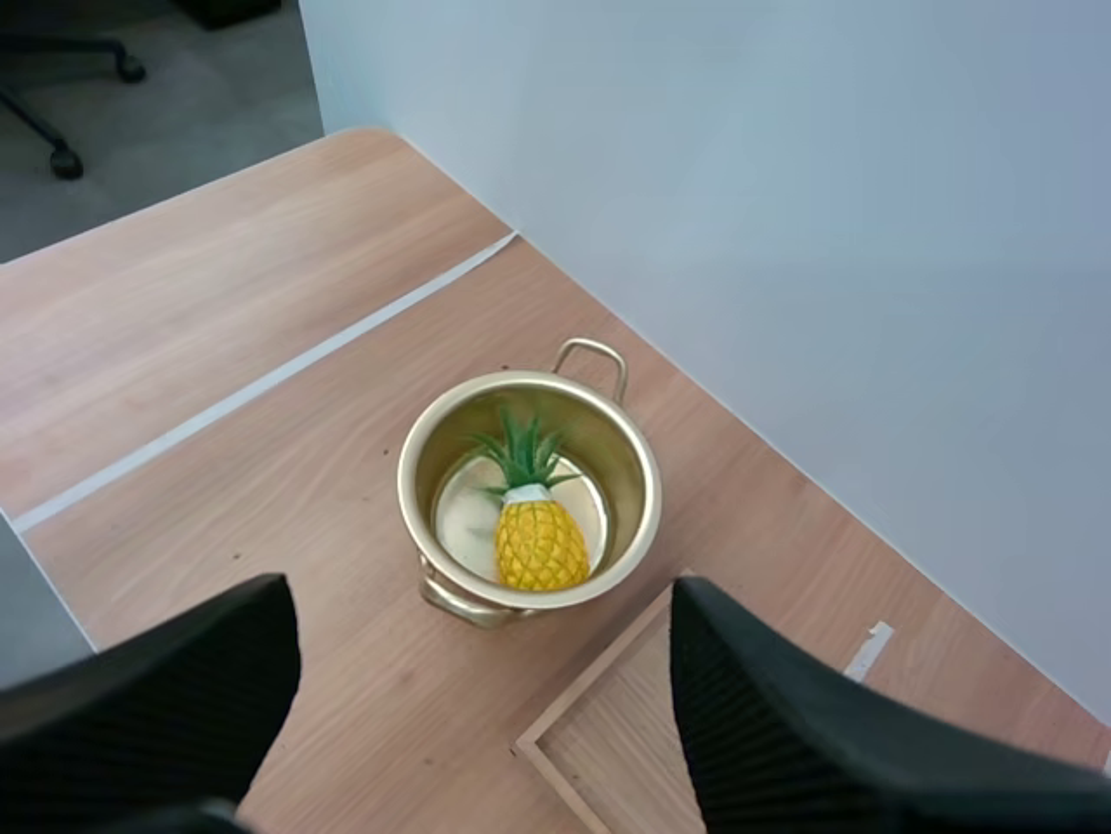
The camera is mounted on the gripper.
Q: Is the pot at x=448, y=513 over 8 cm across? Return a boolean.
A: true
Q: With respect to the pot at x=448, y=513, what is the relative position of the pineapple at x=539, y=539 along the camera's left/right, up/down and forward/back axes?
A: right: 6.4 cm; down: 0.9 cm; back: 5.3 cm
